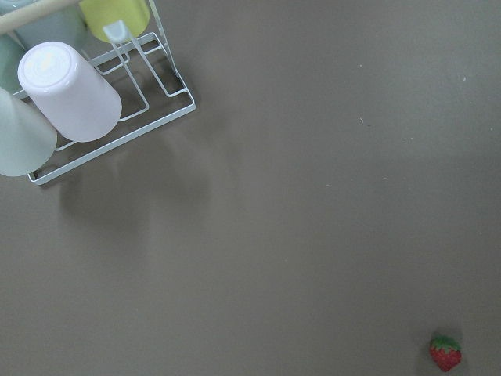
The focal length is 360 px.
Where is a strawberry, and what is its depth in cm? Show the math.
Position in the image: (444, 348)
Edges: (433, 360), (457, 343)
Size in the image = √((457 − 433)² + (360 − 343)²) = 29 px
Real size ≈ 3.1 cm
Distance from the camera = focal length × real size / size in the image = 360 × 3.1 / 29 = 38.5 cm
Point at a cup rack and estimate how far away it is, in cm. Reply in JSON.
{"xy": [157, 97], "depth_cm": 49.5}
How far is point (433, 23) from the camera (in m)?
0.539
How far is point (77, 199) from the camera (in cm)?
45.3
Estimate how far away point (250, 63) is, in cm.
51.4
